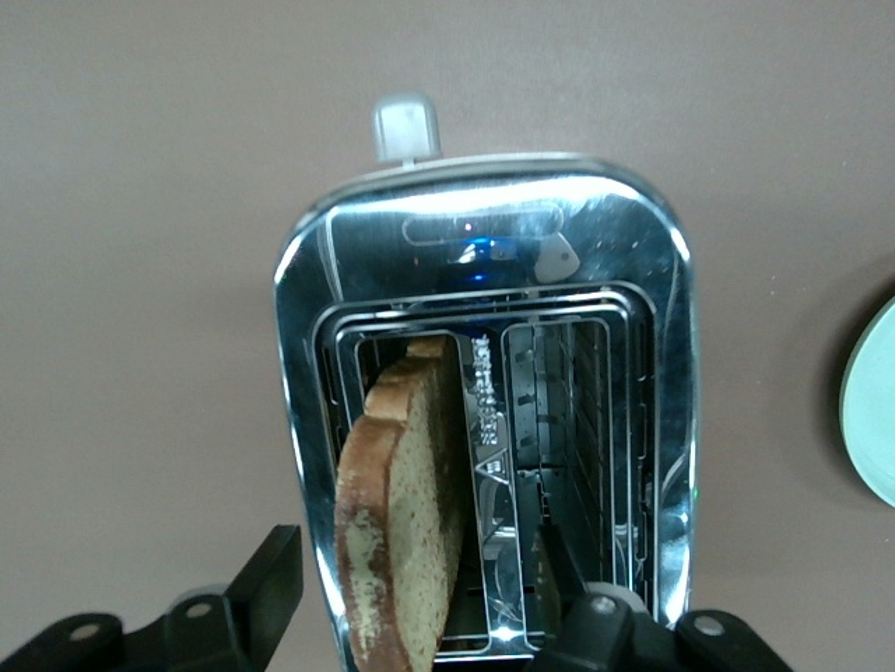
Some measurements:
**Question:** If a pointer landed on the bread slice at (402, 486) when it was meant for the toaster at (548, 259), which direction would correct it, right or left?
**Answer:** right

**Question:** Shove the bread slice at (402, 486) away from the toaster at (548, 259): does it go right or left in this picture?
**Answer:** left

